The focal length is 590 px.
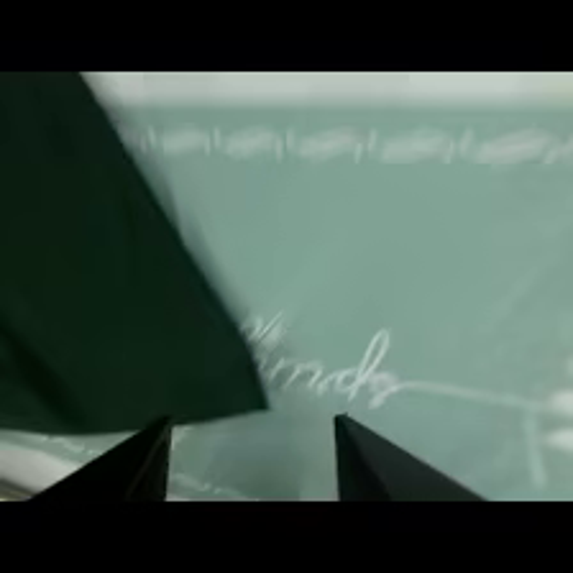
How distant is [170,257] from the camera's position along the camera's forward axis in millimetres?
309

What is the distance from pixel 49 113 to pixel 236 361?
0.526 ft

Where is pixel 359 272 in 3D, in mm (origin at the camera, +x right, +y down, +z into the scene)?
(51, -21, 271)

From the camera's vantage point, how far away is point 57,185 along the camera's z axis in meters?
0.314

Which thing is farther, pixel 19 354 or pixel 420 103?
pixel 19 354

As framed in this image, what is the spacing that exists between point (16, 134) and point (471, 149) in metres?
0.221

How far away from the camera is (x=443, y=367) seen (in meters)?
0.276

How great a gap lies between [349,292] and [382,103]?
8.7cm

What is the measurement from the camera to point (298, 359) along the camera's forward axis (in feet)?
1.027

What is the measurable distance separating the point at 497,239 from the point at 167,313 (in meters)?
0.174

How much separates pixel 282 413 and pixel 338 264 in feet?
0.350

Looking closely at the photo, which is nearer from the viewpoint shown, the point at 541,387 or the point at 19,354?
the point at 541,387

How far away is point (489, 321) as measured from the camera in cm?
25.5

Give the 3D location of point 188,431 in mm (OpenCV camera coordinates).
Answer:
(-40, 75, 388)

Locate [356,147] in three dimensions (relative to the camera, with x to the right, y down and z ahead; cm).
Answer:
(4.4, -7.0, 24.1)

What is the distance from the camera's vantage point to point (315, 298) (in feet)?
0.946

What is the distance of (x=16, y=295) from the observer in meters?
0.353

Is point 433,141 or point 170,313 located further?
point 170,313

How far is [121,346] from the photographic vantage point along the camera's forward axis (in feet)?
1.157

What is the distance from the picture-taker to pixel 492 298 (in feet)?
0.818

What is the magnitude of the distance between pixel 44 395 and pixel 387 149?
0.264m
